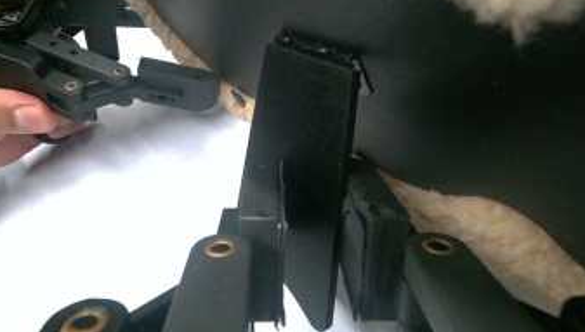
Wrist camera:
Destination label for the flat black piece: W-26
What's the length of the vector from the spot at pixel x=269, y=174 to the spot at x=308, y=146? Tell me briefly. Just about 0.4 in.
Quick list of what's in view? There's a flat black piece between the gripper's jaws, another dark jointed mechanism held by a hand, a large dark panel and some cream fleece on a white surface.
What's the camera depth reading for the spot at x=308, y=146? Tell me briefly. 3.5 in.
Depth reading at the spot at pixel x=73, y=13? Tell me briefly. Roughly 8.0 in.
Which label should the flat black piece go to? It should go to W-26.
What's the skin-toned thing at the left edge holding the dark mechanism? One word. Hand
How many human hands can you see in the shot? There is one hand visible.
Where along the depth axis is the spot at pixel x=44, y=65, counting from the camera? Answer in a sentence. It's roughly 6.5 in from the lens.
